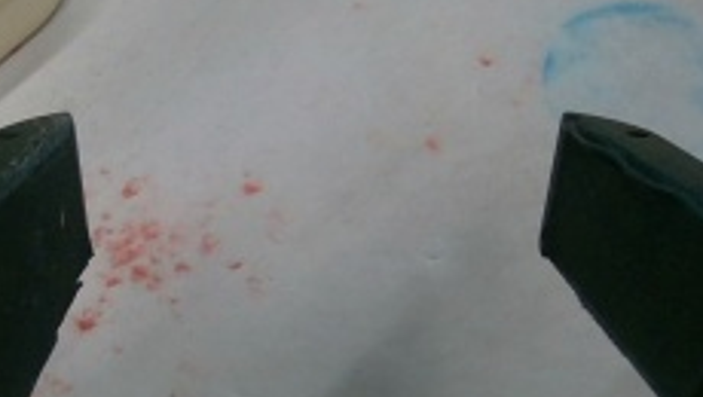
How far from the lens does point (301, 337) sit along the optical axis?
143mm

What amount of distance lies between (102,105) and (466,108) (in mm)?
101

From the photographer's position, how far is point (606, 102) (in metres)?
0.166

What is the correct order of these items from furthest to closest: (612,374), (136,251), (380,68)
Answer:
(380,68) > (136,251) > (612,374)

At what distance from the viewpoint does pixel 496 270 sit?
147 mm

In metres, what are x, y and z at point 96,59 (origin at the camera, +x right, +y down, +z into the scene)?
(-0.078, -0.042, 0.195)

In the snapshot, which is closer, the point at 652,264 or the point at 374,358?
the point at 652,264

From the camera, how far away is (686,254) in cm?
8.3

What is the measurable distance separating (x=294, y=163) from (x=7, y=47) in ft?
0.341

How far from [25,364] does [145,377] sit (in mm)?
62

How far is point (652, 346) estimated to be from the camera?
3.53 inches

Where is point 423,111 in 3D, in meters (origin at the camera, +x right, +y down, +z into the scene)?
(0.018, -0.022, 0.171)

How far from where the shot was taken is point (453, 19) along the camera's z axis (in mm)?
186

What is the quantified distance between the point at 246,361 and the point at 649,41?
0.127 meters

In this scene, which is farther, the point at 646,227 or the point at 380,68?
the point at 380,68

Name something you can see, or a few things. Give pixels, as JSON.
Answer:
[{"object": "blue ring stain", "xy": [652, 68]}]

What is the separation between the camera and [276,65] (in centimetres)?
18.5

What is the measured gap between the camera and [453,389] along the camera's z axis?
13.5 cm
